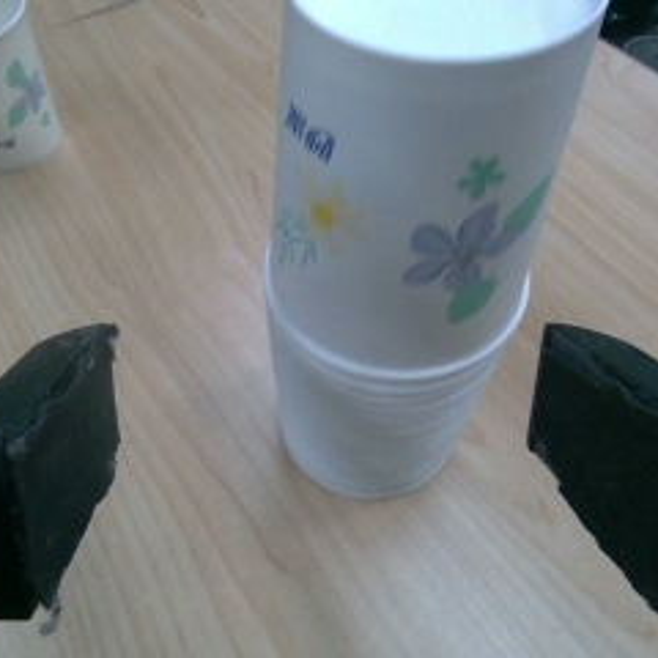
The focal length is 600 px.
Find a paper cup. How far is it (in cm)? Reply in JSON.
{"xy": [431, 86], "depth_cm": 9.1}
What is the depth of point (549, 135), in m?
0.10
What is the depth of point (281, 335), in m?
0.17
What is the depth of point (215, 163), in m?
0.34
